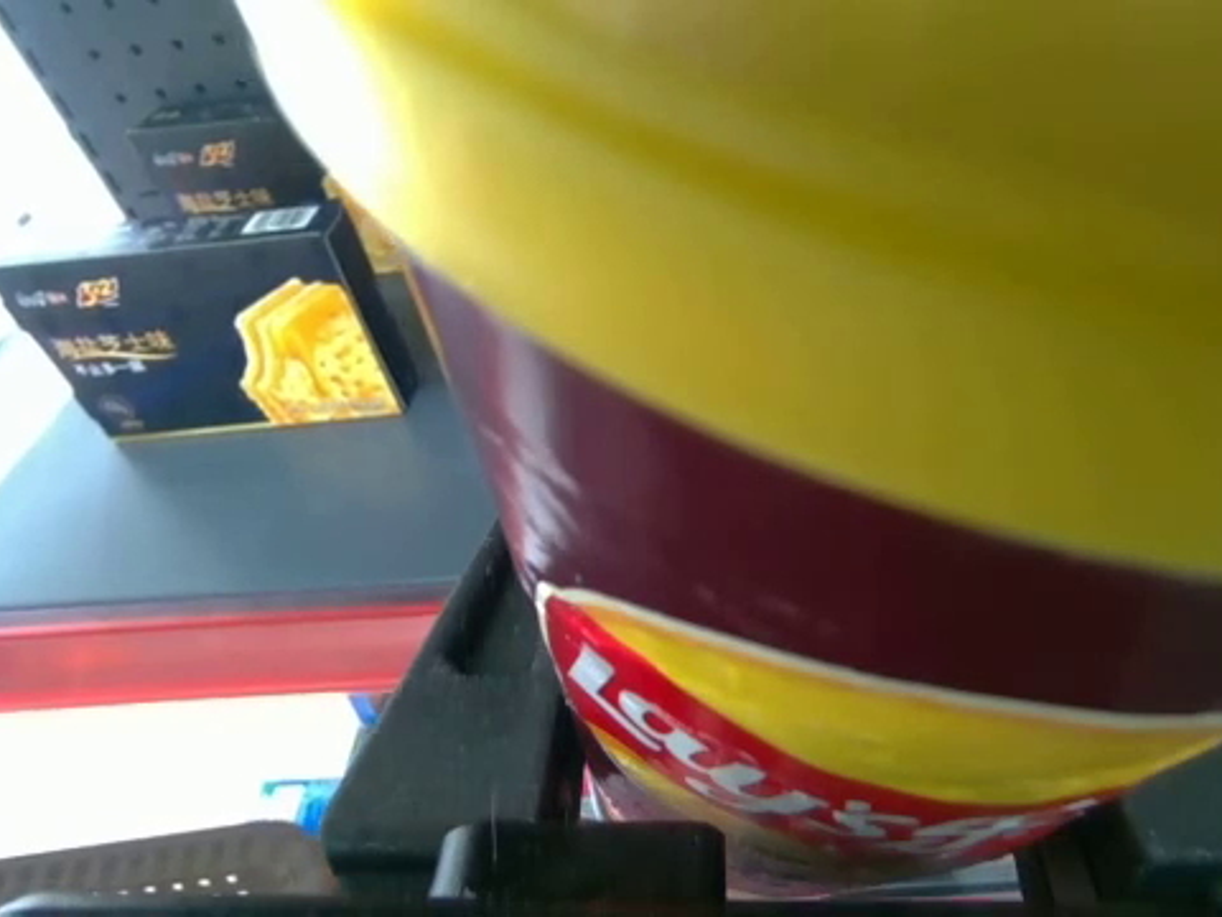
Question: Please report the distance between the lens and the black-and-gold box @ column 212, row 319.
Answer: 37.7 centimetres

